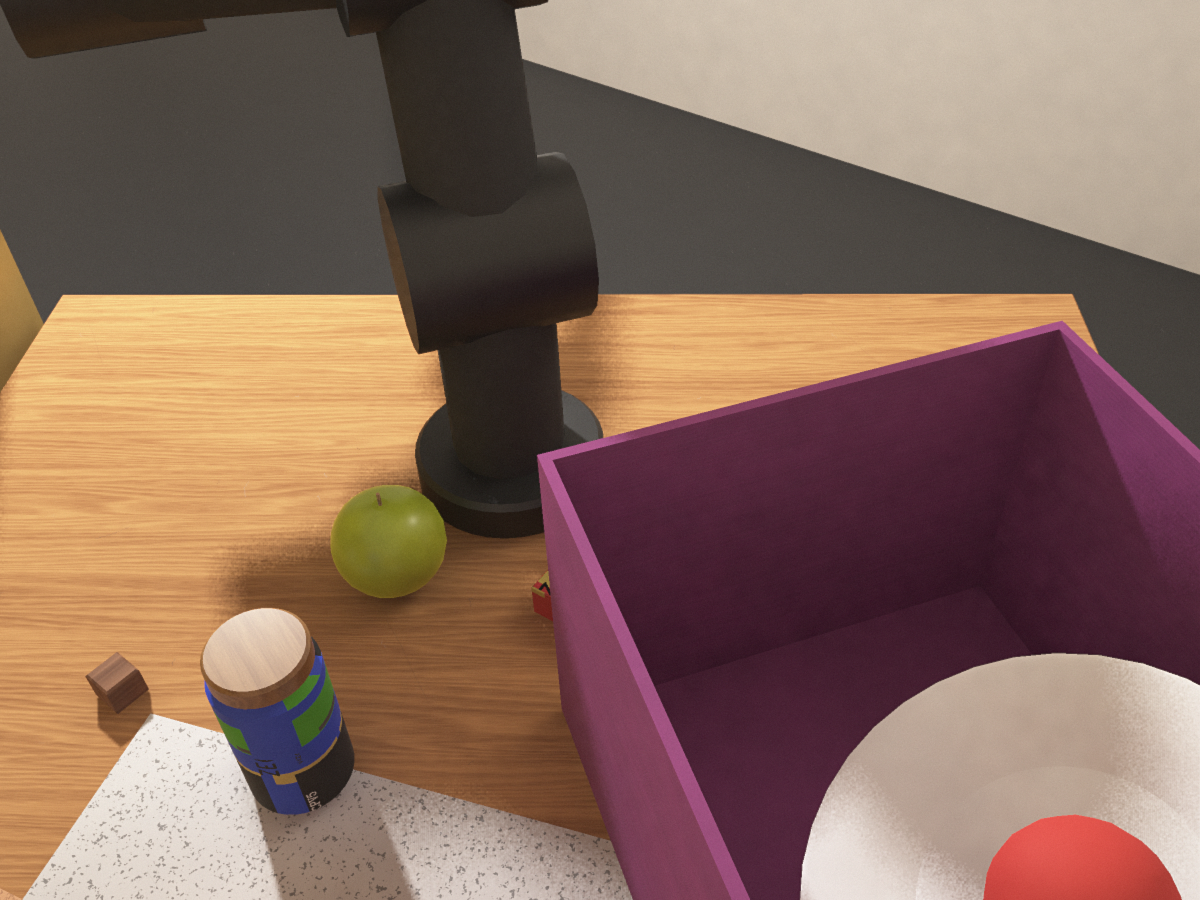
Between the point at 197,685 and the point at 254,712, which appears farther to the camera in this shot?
the point at 197,685

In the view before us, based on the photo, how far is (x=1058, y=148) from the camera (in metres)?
2.40

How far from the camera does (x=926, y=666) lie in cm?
72.2

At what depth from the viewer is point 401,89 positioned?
2.146 feet

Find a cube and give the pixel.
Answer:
(117,682)

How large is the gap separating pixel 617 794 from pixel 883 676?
220 mm

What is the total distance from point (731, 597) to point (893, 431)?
0.14m

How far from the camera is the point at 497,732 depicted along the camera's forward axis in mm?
701

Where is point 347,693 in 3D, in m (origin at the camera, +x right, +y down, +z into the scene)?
(-0.161, 0.155, 0.725)

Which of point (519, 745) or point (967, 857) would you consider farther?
point (519, 745)

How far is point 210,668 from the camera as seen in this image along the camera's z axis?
0.59 metres

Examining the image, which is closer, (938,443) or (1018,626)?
(938,443)

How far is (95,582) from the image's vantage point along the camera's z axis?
0.80 m

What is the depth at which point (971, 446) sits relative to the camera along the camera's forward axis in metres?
0.66

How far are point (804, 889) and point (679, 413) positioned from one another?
46.0 cm

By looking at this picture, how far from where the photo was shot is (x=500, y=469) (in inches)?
31.69

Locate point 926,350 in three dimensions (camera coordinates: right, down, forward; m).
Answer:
(0.274, -0.083, 0.955)

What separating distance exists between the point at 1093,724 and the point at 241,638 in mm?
422
